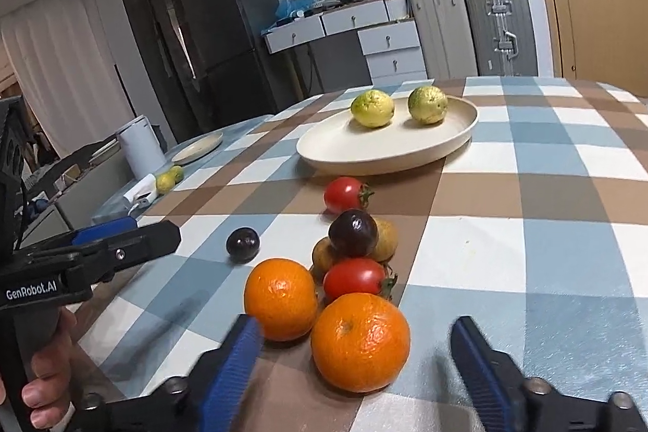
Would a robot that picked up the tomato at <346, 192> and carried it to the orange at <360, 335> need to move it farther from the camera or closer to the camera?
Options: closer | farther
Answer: closer
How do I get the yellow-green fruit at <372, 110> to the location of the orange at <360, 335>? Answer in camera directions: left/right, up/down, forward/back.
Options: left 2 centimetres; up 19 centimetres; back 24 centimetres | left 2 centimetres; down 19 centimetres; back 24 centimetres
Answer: left 2 centimetres; down 19 centimetres; back 24 centimetres
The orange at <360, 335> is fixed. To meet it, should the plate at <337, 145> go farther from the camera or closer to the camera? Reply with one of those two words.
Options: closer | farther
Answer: closer
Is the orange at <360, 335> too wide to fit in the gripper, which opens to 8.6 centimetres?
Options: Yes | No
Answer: No
